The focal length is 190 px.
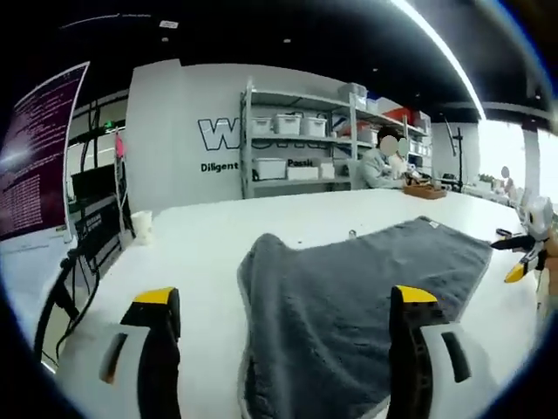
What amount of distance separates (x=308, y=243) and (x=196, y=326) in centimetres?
31.2

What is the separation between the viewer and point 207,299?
9.60 inches

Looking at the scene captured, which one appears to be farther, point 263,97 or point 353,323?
point 263,97

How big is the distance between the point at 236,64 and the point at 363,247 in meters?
3.055

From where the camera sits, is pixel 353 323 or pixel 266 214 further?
pixel 266 214

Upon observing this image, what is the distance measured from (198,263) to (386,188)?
1.467 metres

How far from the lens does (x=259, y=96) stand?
2001 millimetres

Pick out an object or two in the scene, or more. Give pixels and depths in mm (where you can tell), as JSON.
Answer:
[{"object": "towel", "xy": [350, 305], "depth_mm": 216}, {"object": "monitor", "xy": [39, 157]}, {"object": "paper cup", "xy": [139, 224], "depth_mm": 397}]

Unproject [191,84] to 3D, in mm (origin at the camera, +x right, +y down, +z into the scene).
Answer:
(-1313, -1787, 1964)

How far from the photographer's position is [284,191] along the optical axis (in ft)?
9.149

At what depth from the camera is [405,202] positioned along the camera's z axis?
860 millimetres

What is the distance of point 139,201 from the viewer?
1936mm

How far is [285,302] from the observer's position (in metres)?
0.236

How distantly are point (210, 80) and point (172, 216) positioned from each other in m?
2.431

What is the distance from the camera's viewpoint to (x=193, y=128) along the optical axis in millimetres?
2174

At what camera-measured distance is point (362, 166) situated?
59.05 inches

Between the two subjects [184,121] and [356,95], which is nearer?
[184,121]

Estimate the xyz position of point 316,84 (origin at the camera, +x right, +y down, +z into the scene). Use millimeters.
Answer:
(587, -2191, 2680)
